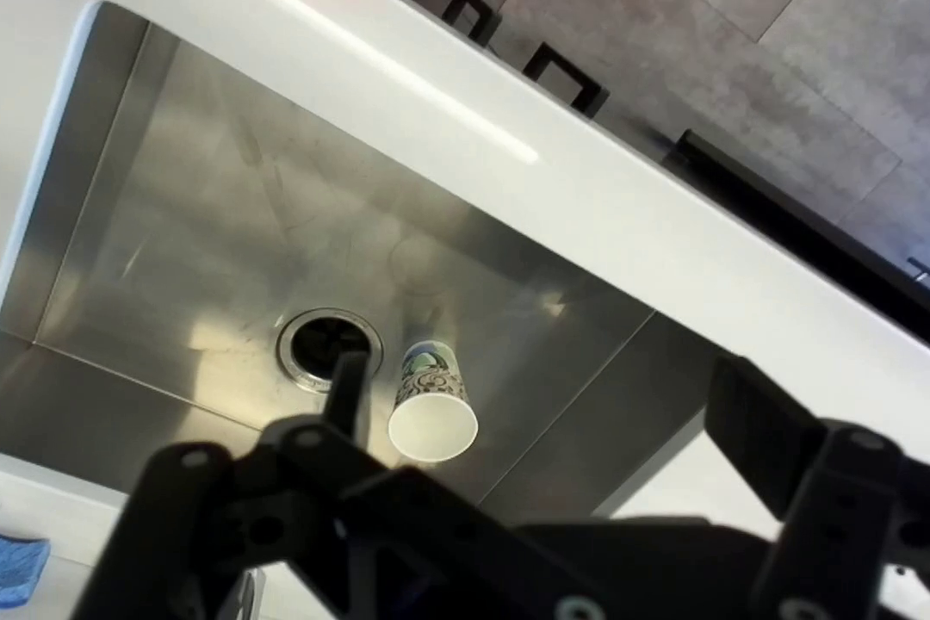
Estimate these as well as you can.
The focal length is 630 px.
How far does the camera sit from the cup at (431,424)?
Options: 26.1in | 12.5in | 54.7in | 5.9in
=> 26.1in
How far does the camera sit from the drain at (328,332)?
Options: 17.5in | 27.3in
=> 27.3in
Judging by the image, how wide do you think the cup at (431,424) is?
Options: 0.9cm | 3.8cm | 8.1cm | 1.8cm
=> 8.1cm
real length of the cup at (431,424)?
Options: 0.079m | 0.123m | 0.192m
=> 0.123m
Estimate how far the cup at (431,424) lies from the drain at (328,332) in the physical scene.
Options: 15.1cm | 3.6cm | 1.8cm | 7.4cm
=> 15.1cm
